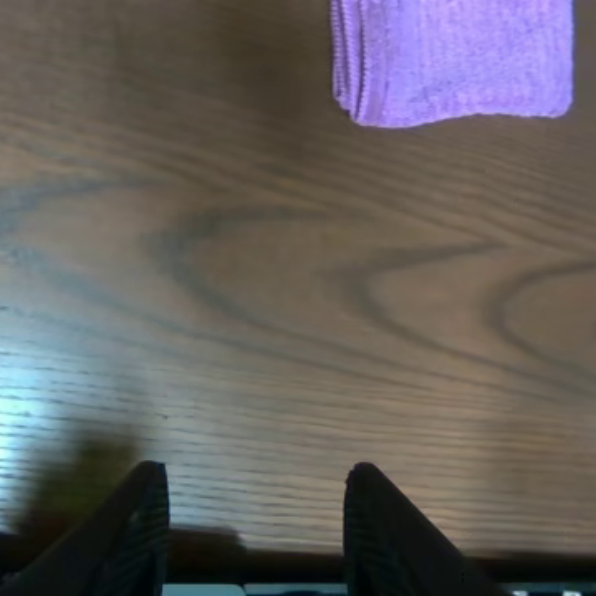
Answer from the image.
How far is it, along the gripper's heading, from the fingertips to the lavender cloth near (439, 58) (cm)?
25.7 cm
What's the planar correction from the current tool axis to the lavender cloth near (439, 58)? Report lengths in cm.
Right by 10.5 cm and up by 6.1 cm
